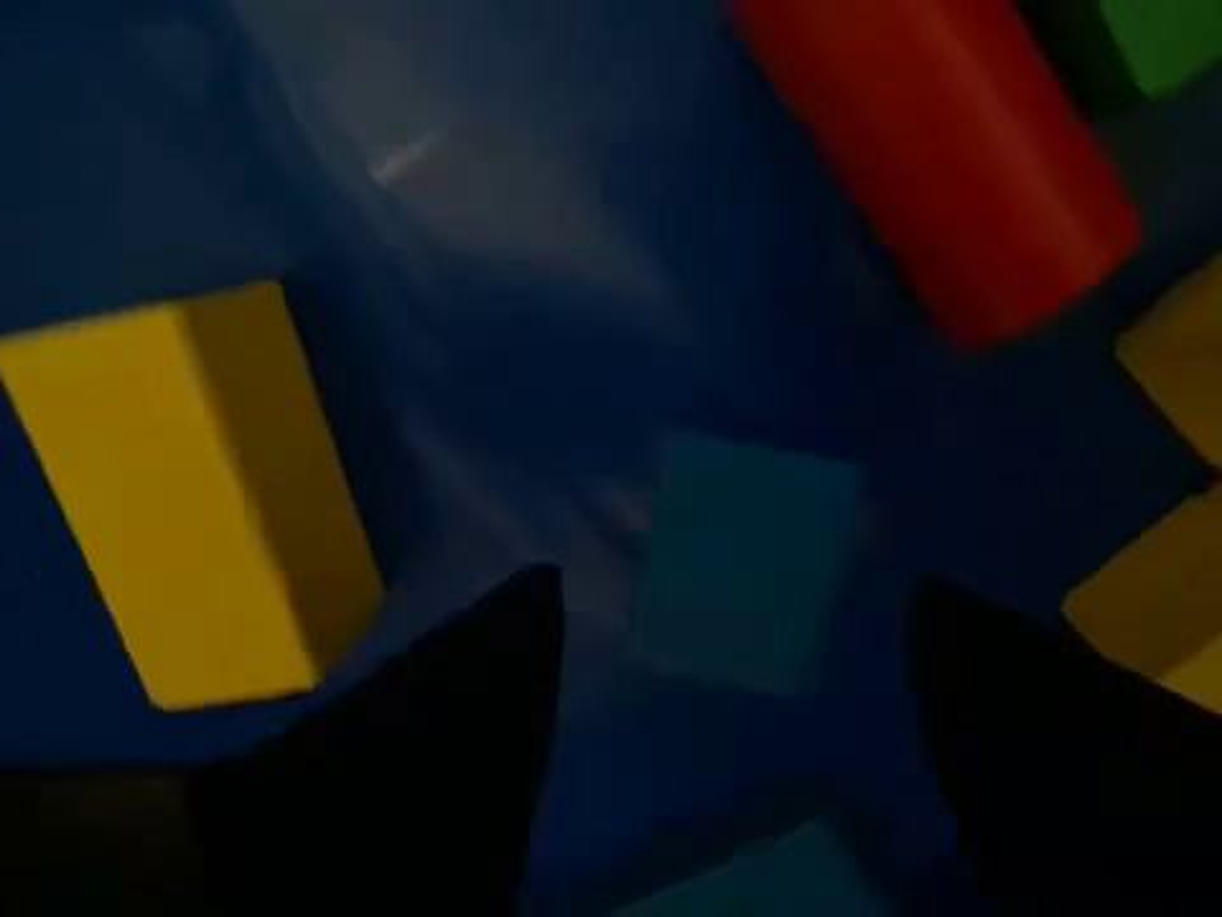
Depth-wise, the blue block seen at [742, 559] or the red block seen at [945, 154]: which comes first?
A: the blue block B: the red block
B: the red block
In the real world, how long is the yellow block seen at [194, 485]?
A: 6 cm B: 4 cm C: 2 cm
A: 6 cm
